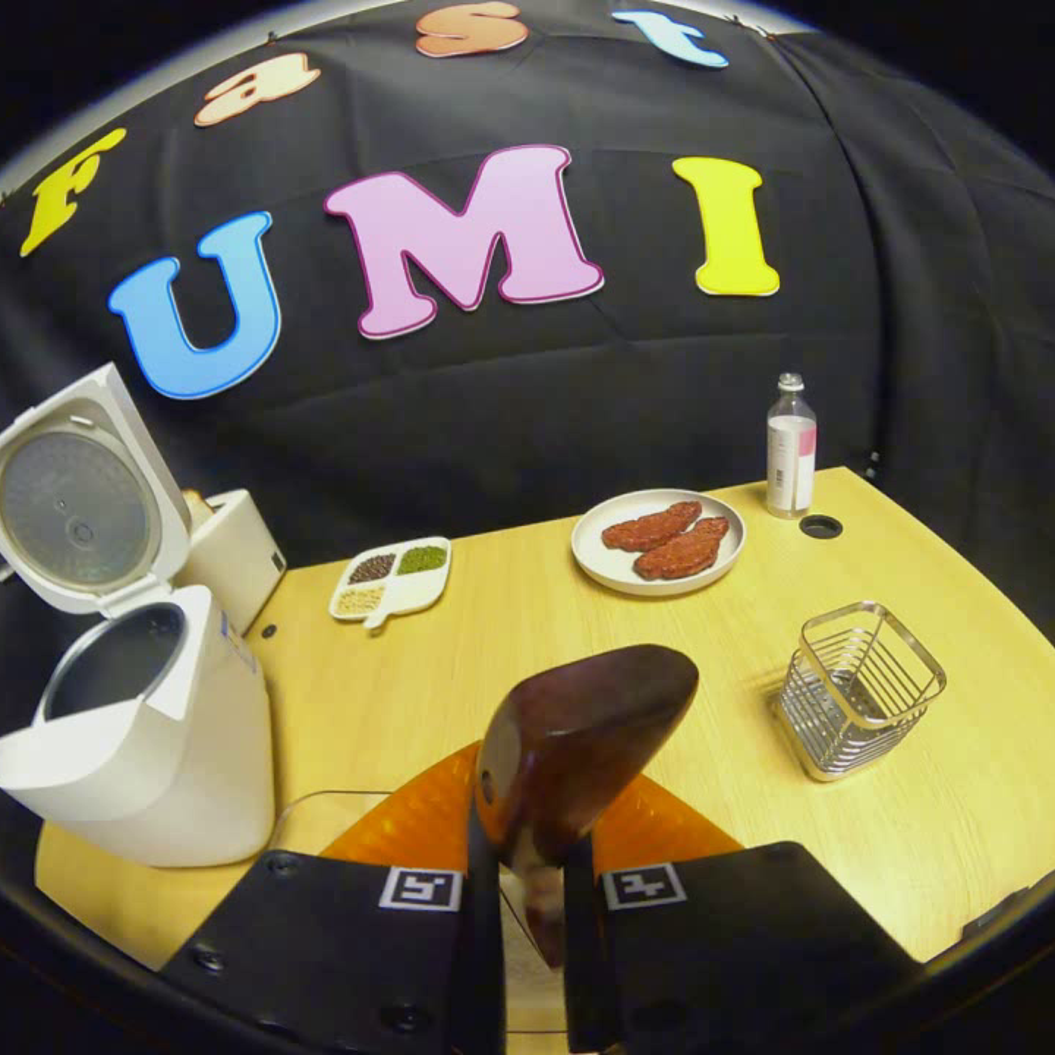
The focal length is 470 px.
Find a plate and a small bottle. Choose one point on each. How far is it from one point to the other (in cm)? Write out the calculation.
Plate: pixel (602, 561), depth ≈ 52.9 cm
Small bottle: pixel (791, 419), depth ≈ 47.6 cm
Difference across the image ≈ 29.6 cm
Depth difference = 52.9 − 47.6 = 5.3 cm
Straight-line distance = √(difference across the image² + depth difference²) = √(29.6² + 5.3²) = 30.1 cm
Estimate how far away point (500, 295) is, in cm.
58.0
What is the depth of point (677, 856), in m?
0.071
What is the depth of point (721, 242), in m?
0.563
